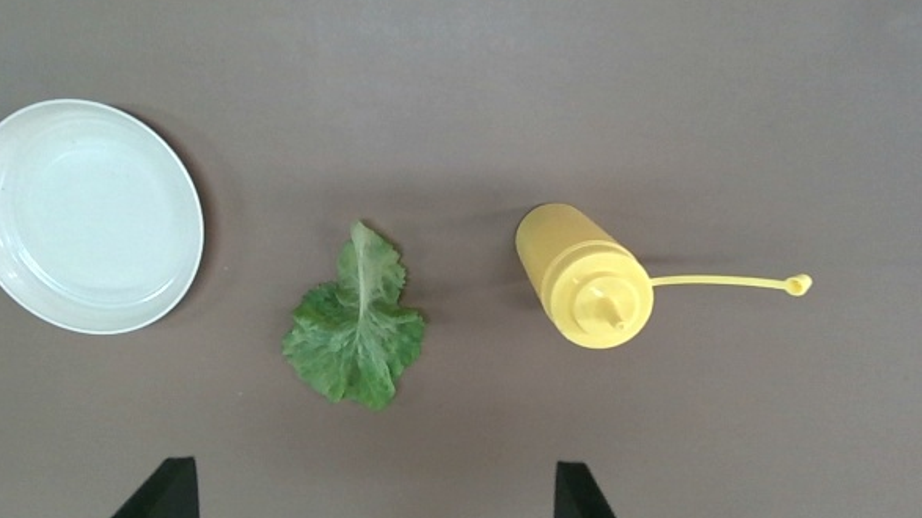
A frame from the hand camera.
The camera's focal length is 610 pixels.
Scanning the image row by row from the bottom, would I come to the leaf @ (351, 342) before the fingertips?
Nope
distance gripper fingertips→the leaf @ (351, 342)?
37.1 cm
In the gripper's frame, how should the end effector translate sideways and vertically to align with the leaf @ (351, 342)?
Left 4.9 cm, then down 5.9 cm
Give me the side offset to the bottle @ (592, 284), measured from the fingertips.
Right 11.2 cm
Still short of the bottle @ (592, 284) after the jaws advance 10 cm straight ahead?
Yep
